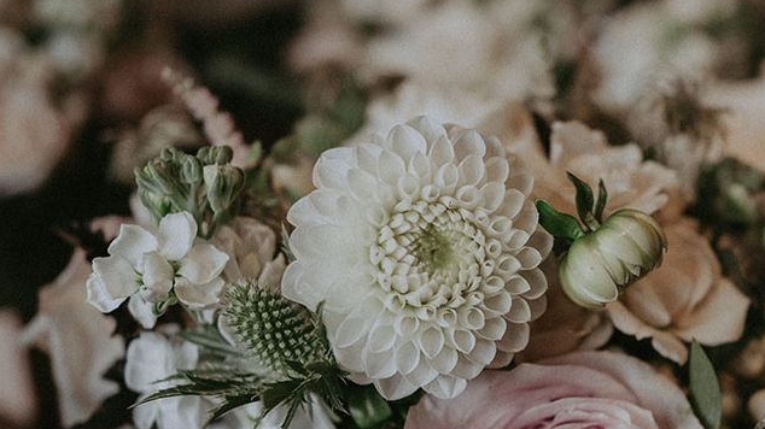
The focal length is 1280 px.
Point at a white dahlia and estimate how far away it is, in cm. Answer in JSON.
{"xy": [420, 258], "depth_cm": 29.2}
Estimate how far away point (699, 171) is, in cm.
37.9
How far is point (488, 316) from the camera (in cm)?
29.4
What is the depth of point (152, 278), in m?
0.29
